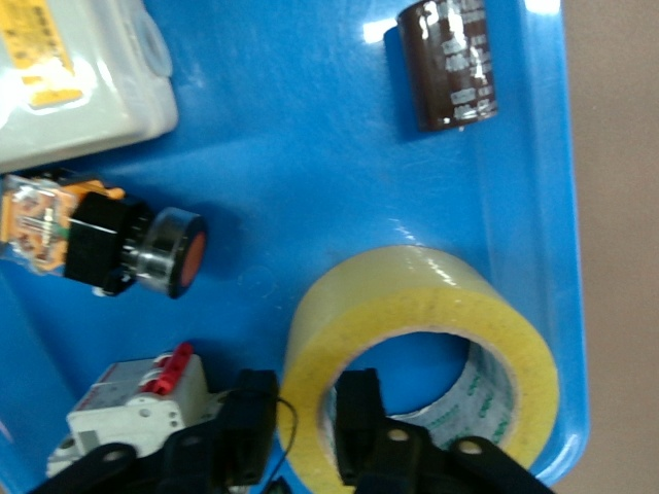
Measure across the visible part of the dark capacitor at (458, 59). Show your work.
True size ≈ 2.7 cm
Edge pixels: (409, 69), (489, 54)
Size in pixels = √((489 − 409)² + (69 − 54)²) = 81 px
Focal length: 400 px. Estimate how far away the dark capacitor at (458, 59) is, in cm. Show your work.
Depth = focal length × true size ÷ size in pixels = 400 × 2.7 ÷ 81 = 13.3 cm
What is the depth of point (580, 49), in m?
0.158
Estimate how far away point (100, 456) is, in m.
0.097
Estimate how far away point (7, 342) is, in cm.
17.3
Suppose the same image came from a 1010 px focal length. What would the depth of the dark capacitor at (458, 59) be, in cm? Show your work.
Depth = focal length × true size ÷ size in pixels = 1010 × 2.7 ÷ 81 = 33.7 cm
